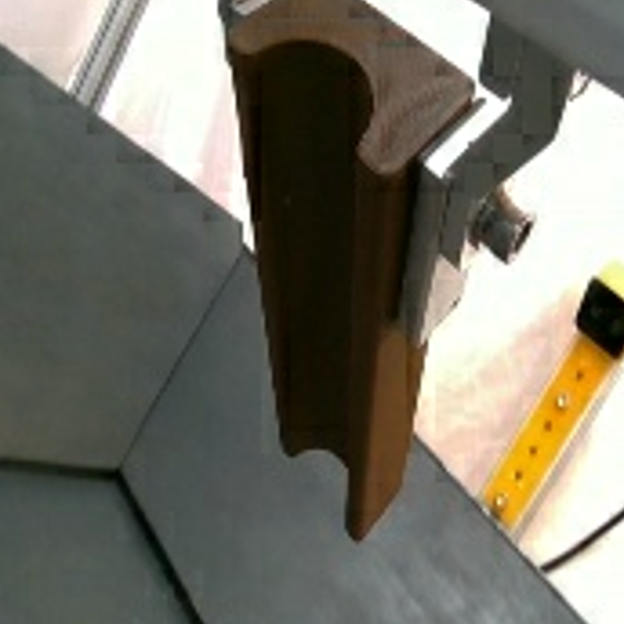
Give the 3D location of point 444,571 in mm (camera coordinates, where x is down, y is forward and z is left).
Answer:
(137, 395, -93)

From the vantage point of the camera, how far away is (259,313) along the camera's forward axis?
20.91 inches

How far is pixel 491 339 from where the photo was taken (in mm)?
523

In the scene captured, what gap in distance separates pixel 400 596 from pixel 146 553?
178 mm

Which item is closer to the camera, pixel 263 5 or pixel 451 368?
pixel 263 5

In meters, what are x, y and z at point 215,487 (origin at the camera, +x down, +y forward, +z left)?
(0.099, 0.422, 0.072)

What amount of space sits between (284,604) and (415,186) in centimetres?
31.1

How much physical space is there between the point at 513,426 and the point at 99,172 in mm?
388

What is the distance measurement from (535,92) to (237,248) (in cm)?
50.6

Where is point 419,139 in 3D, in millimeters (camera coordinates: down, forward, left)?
(-25, 109, -20)

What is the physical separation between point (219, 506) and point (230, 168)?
1.388 ft

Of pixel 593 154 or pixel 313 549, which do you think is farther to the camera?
pixel 593 154

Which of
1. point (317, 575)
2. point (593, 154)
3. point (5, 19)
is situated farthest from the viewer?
point (5, 19)

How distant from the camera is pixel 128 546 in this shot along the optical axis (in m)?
0.386

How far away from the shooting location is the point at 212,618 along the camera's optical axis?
36.5cm

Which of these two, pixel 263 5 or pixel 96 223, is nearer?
pixel 263 5

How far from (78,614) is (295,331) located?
217mm

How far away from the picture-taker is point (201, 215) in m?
0.542

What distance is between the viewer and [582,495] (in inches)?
19.05

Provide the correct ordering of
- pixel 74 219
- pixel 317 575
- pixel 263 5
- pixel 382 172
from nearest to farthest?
1. pixel 382 172
2. pixel 263 5
3. pixel 317 575
4. pixel 74 219

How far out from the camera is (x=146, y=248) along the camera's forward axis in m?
0.476

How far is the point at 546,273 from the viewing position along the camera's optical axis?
514 mm

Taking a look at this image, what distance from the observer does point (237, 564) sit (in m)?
0.388
